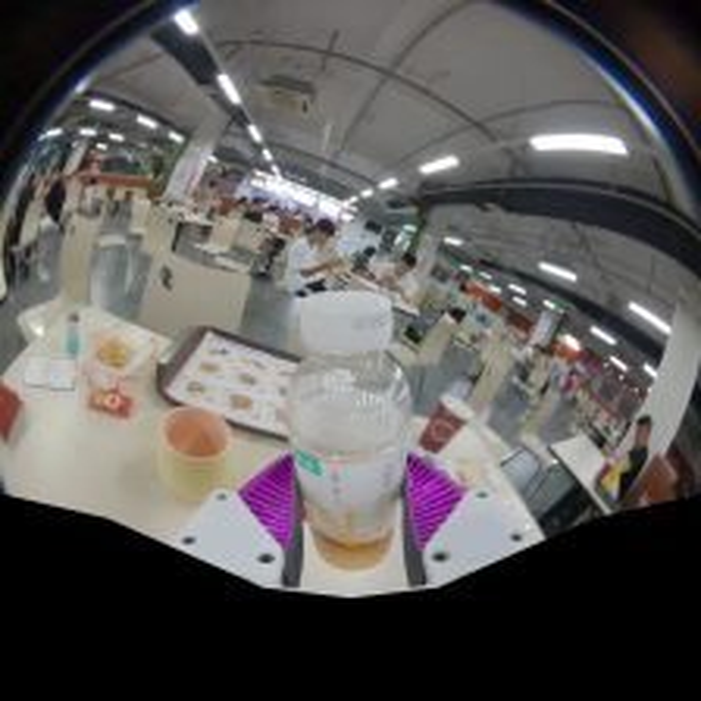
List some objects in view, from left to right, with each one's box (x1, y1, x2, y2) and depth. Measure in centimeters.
- beige chair: [128, 207, 182, 291]; 156.6 cm
- beige chair: [128, 200, 150, 238]; 220.5 cm
- beige chair: [138, 250, 250, 338]; 69.9 cm
- yellow cup: [160, 407, 232, 501]; 30.4 cm
- beige chair: [194, 216, 241, 260]; 312.6 cm
- beige chair: [213, 219, 266, 272]; 339.5 cm
- beige chair: [388, 316, 454, 404]; 209.3 cm
- red paper cup: [419, 394, 473, 454]; 54.9 cm
- beige chair: [466, 338, 513, 416]; 159.2 cm

